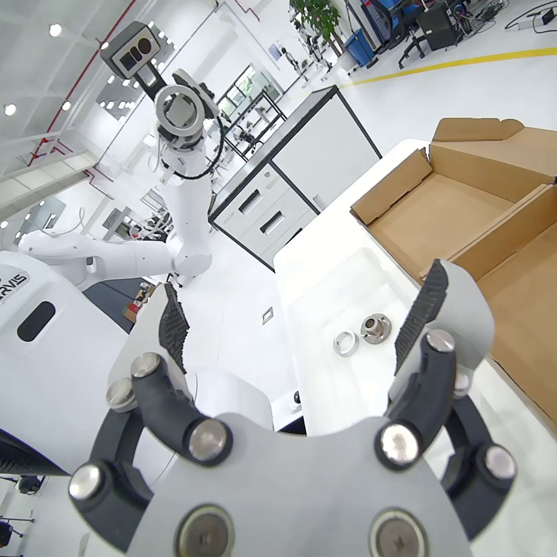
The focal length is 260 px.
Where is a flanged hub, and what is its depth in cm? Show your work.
Pixel: (375, 328)
Opposite edges: (364, 340), (386, 317)
Size in the image = √((386 − 364)² + (340 − 317)²) = 32 px
Real size ≈ 5.5 cm
Distance = focal length × real size / size in the image = 260 × 5.5 / 32 = 44.7 cm
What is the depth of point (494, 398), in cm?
27.8
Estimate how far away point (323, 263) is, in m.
0.688
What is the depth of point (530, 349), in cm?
28.0
